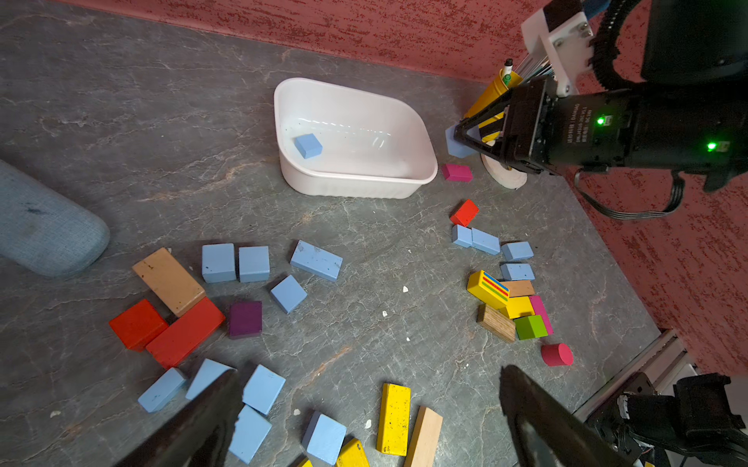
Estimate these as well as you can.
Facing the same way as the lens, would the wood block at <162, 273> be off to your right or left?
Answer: Left
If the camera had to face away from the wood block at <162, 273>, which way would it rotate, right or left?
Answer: Right
